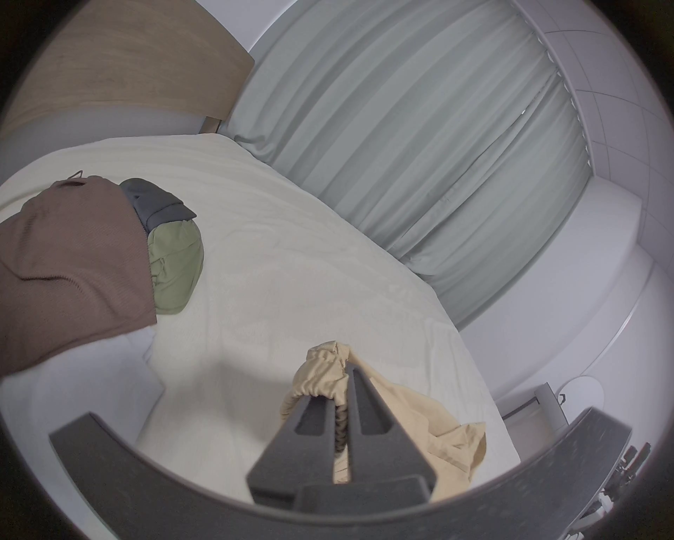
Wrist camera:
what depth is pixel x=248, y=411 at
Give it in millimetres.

161 millimetres, roughly.

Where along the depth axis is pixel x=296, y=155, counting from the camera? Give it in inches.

37.7 inches or so.

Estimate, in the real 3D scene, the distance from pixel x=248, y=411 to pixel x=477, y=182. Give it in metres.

About 1.535 metres apart.

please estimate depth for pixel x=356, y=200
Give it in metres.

1.122 metres from the camera.

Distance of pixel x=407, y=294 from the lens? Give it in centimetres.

Approximately 84.7 centimetres.

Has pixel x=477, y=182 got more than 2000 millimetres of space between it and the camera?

no

